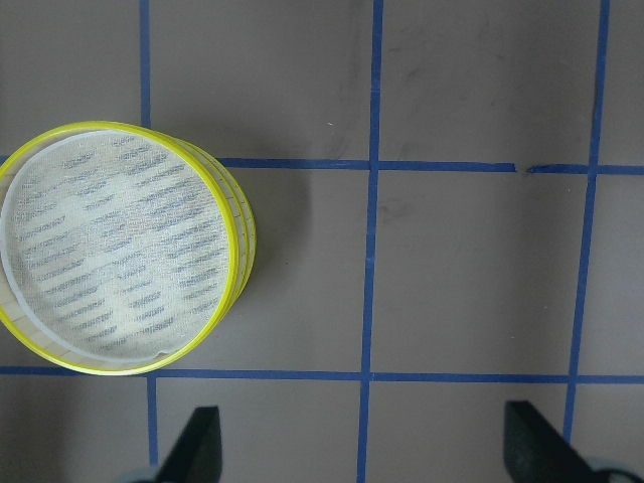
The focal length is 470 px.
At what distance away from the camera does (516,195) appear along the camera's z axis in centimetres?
50.5

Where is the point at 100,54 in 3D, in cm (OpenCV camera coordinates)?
(-23.8, -19.2, 48.4)

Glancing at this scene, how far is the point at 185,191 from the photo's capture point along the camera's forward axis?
1.364ft

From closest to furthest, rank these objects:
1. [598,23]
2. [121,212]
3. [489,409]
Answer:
1. [121,212]
2. [598,23]
3. [489,409]

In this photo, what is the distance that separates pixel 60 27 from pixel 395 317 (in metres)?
0.471

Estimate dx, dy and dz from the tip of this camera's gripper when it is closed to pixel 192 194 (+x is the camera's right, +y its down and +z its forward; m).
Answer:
(-0.132, -0.099, 0.256)

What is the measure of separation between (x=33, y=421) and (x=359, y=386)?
0.381 meters

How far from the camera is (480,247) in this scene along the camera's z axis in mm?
512

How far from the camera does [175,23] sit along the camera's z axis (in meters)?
0.480

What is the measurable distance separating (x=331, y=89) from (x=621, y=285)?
0.387 metres

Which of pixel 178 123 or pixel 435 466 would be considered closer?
pixel 178 123

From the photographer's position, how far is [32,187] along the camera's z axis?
0.398m

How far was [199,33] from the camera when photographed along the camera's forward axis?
48.2 cm

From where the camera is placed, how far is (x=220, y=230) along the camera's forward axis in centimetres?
42.0

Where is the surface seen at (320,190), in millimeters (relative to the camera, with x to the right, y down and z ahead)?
(-8, -52, 504)

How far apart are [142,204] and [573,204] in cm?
44.3

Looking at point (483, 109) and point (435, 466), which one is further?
point (435, 466)

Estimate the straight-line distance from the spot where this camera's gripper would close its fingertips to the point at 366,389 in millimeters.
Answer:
393

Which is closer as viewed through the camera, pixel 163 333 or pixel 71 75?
pixel 163 333

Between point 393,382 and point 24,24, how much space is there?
554mm

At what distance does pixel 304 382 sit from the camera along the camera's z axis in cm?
53.3

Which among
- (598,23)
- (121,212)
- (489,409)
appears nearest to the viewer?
(121,212)

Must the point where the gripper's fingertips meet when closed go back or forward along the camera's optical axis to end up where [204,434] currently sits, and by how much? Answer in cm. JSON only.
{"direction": "back", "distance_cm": 3.2}

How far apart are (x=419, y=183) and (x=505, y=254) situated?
12.5cm

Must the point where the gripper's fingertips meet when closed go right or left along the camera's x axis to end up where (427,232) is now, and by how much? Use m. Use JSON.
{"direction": "right", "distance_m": 0.098}

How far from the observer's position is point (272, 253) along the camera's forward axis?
0.513 meters

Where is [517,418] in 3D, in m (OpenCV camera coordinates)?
(0.055, 0.052, 0.135)
